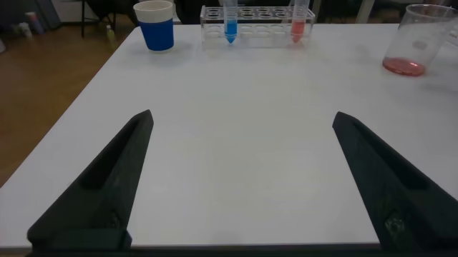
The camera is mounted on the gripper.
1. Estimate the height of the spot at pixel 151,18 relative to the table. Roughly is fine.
Approx. 76 millimetres.
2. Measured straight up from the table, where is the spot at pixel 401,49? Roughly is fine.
Approx. 48 millimetres.
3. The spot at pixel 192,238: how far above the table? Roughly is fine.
Approx. 0 millimetres.
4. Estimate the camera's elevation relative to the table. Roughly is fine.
Approx. 221 millimetres.
